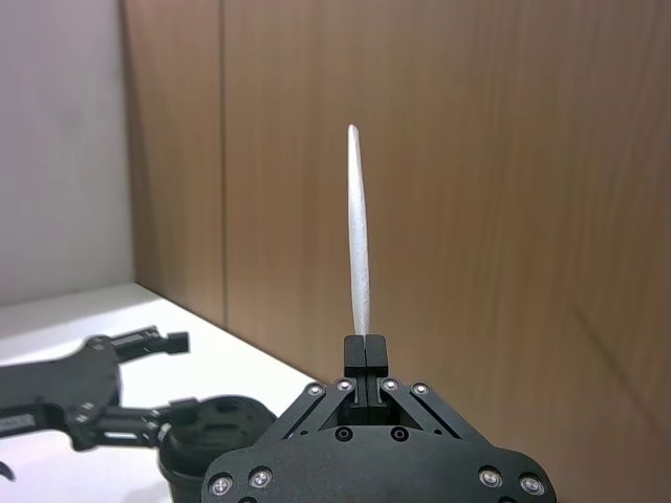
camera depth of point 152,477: 38 cm
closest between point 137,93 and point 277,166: point 277,166
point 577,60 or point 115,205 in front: point 577,60
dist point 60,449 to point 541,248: 49 cm
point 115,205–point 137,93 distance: 23 cm
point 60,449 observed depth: 40 cm
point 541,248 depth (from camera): 35 cm
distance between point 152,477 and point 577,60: 50 cm
